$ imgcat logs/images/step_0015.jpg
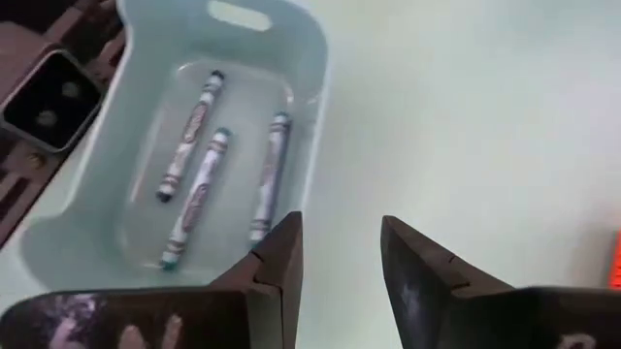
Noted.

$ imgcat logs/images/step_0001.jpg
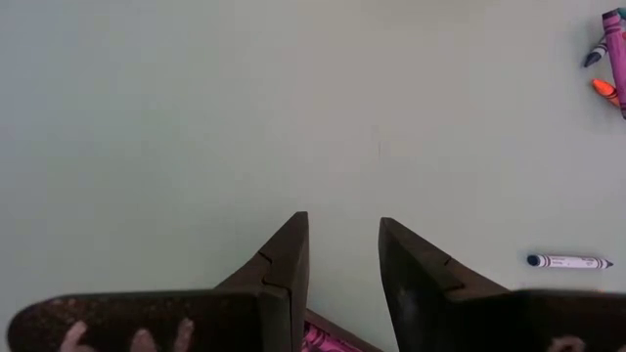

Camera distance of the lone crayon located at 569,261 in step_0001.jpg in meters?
roughly 0.254 m
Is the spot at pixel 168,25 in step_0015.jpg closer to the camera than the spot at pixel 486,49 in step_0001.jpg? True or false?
true
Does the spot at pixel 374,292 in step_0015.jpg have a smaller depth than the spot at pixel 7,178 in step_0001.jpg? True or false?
false
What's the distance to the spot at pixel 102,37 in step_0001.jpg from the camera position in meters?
roughly 0.163 m
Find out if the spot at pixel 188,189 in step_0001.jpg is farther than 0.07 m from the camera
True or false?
true
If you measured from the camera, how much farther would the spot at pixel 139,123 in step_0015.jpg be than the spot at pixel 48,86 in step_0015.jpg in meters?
roughly 0.037 m
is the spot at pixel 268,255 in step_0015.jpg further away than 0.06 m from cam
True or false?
true
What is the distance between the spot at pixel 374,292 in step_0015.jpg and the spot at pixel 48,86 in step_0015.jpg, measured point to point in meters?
roughly 0.210 m
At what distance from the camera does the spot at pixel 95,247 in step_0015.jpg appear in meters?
roughly 0.162 m
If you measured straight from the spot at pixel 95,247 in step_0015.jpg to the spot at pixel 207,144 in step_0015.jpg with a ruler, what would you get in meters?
roughly 0.082 m
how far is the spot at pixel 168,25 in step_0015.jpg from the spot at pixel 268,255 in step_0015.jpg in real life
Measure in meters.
roughly 0.159 m
